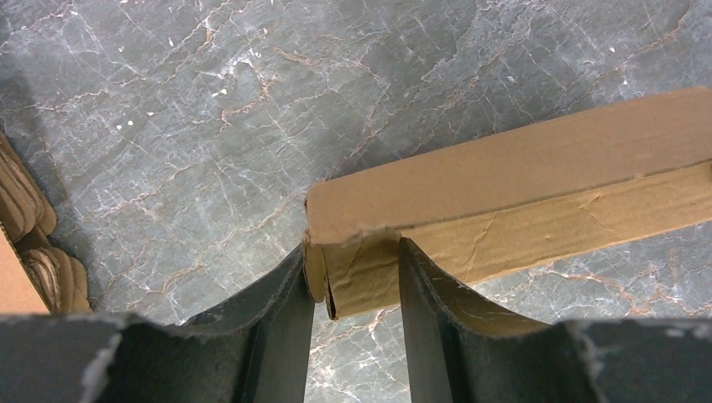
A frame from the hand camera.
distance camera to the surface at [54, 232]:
8.8 inches
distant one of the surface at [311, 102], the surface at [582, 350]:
the surface at [311, 102]
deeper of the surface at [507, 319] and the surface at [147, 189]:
the surface at [147, 189]
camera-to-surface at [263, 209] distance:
9.1 inches
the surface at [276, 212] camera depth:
9.2 inches
